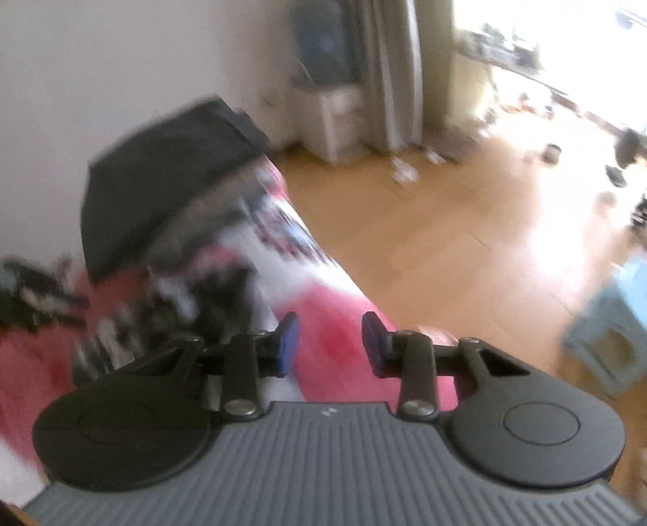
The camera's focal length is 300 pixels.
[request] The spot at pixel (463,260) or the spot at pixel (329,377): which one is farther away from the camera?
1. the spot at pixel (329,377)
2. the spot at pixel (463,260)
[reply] 2
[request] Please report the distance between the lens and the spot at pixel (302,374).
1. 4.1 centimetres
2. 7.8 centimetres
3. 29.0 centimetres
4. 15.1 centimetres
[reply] 3
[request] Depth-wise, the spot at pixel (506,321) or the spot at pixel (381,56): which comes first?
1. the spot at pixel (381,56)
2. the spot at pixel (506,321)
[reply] 2
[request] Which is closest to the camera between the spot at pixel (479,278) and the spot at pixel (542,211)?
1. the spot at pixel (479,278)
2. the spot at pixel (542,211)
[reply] 1
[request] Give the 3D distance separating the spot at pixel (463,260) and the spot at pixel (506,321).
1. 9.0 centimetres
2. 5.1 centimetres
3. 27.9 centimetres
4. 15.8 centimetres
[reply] 3
